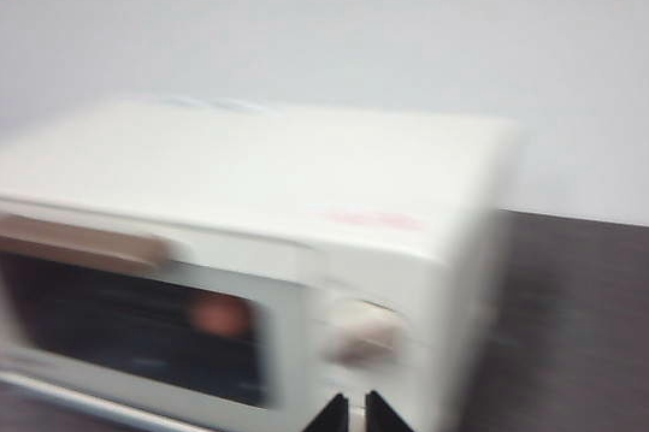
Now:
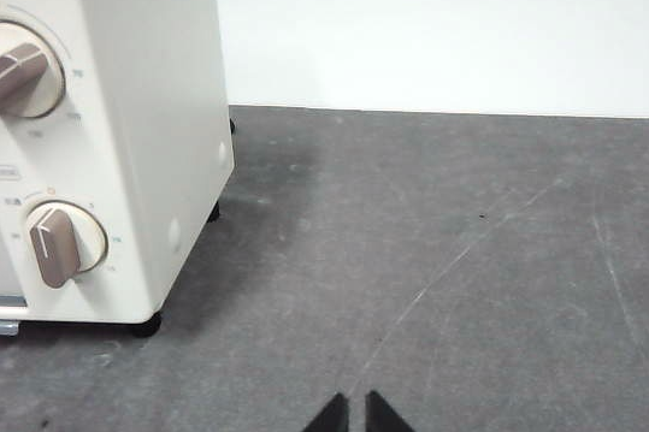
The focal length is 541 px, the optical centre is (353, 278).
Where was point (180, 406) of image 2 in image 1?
out of view
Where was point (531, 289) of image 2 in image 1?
out of view
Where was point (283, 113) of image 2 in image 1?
[529, 221]
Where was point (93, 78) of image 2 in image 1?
[424, 346]
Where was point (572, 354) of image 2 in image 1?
out of view
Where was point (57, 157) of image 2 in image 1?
[381, 386]
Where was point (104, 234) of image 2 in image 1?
out of view
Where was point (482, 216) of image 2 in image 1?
out of view
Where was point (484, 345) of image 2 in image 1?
out of view
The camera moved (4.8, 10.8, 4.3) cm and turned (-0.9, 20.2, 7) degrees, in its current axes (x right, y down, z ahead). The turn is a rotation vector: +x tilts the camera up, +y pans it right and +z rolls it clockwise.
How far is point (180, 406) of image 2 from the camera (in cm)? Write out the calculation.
Match in image 1: out of view, so can't triangulate
Estimated depth ≈ 27.2 cm
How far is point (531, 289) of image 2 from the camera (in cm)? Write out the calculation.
Match in image 1: out of view, so can't triangulate
Estimated depth ≈ 36.8 cm
